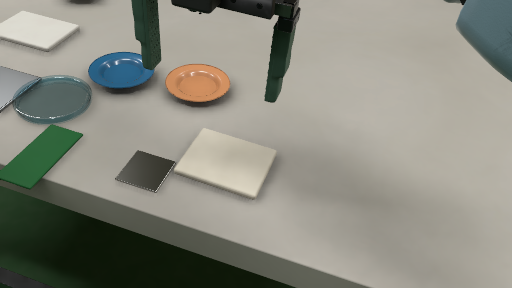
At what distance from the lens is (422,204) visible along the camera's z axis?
0.547 m

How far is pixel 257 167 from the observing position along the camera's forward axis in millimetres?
554

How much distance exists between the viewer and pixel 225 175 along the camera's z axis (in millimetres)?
539

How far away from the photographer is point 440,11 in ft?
3.208

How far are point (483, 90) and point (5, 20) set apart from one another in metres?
0.842

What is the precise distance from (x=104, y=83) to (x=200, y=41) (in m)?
0.210

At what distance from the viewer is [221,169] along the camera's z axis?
54.5 centimetres

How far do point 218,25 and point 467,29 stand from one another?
0.711 metres

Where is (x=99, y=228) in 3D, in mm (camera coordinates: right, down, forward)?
(-510, 275, 1416)

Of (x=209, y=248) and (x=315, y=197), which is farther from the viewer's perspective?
(x=315, y=197)

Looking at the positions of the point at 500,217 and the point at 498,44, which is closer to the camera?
the point at 498,44

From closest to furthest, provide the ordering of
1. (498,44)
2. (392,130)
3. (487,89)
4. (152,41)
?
(498,44) < (152,41) < (392,130) < (487,89)

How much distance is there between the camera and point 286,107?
66.7 cm

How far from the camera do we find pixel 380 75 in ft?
2.489

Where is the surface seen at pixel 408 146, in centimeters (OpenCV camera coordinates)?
(22.0, 0.4, 62.6)

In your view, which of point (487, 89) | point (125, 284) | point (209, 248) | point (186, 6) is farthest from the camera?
point (125, 284)

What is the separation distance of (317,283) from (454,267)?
153 mm

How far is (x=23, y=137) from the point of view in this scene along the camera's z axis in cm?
56.9

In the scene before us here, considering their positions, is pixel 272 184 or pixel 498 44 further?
pixel 272 184

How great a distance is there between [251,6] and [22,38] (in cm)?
56.0

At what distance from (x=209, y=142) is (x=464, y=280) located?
342 mm

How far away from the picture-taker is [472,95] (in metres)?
0.739

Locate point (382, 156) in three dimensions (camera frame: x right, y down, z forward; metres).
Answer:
(0.176, 0.017, 0.605)
